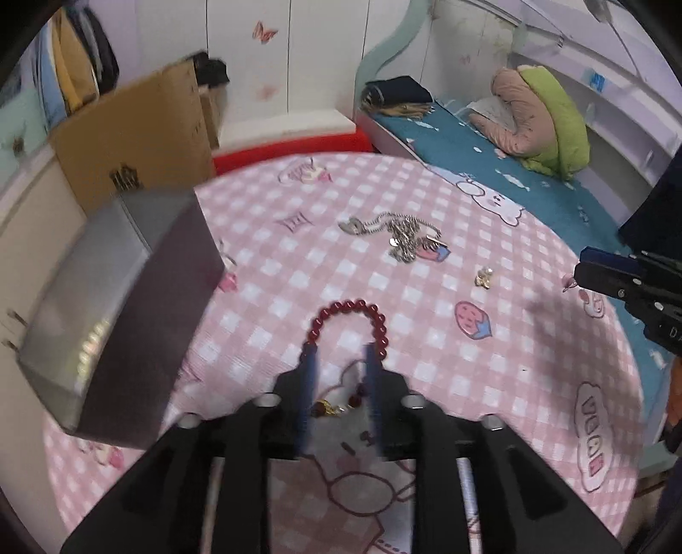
Query: What distance is the surface at column 358, row 450 from the camera at?
Result: ~11.7cm
Query: Find the distance between the surface at column 186, row 442 and the camera.
Result: ~5.4cm
Query: Estimate the distance that separates the surface at column 322, row 269 and the pink checked tablecloth @ column 468, row 340.
Result: ~11.0cm
Query: Tell me the distance from the viewpoint to the pink checked tablecloth @ column 468, row 340.
Result: ~15.5cm
Query: Check whether the surface at column 357, row 112 lies at a greater depth than the surface at column 322, row 135. (yes/no)
Result: yes
Query: Need depth of the surface at column 549, row 332 from the camera.
Result: ~15.9cm
